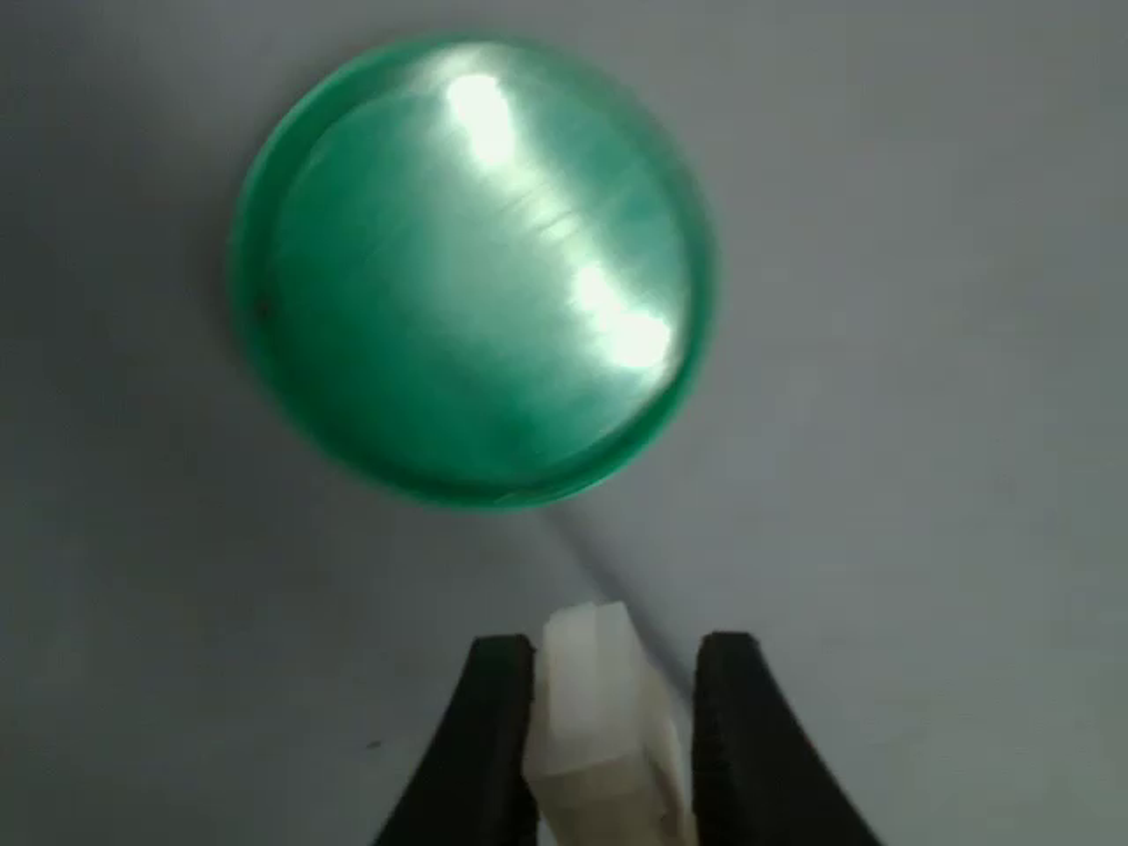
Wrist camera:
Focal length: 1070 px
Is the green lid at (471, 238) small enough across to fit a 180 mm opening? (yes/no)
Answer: Yes
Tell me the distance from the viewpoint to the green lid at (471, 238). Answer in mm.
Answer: Its depth is about 198 mm.
